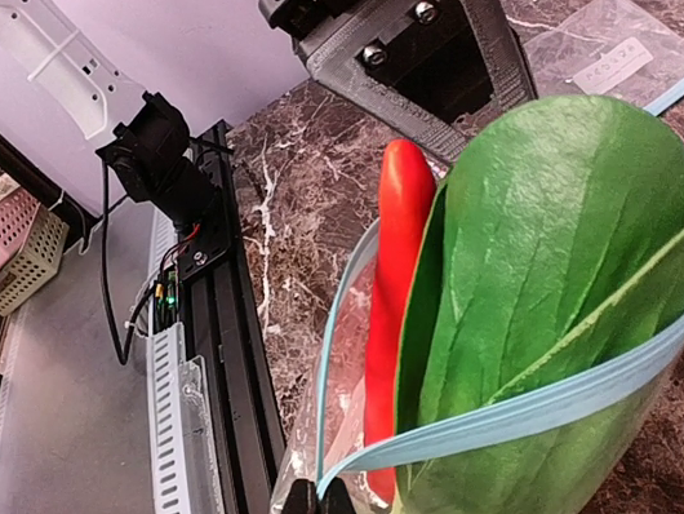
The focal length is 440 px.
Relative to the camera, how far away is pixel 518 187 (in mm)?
79

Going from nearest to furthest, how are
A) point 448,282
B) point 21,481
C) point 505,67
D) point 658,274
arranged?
point 658,274 → point 448,282 → point 505,67 → point 21,481

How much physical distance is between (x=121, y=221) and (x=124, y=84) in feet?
0.998

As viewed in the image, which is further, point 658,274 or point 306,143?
point 306,143

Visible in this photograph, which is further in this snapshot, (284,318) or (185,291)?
(185,291)

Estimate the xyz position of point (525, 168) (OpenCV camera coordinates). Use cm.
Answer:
(3.5, -1.7, 7.8)

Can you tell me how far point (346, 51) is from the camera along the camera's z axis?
5.32 inches

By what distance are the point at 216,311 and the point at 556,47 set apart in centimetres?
40.6

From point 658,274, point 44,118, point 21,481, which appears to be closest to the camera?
point 658,274

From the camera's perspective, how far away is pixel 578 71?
329 millimetres

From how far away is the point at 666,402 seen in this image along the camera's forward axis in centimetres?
17.9

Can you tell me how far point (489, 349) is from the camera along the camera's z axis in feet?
0.285

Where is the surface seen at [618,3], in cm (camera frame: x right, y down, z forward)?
(27.2, -24.7, 32.5)

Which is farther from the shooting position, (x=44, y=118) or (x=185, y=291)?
(x=44, y=118)

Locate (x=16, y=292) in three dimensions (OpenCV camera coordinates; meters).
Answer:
(-0.568, 0.058, 0.625)

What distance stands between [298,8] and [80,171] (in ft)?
2.073

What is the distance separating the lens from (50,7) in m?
0.287

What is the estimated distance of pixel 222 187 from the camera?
49.6 cm

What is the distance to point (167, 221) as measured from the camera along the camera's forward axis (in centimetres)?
52.7

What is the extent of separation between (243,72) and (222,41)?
0.057 metres

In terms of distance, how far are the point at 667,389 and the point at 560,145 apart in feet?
0.630

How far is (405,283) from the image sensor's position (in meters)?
0.122

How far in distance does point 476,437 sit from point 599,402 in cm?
2.6
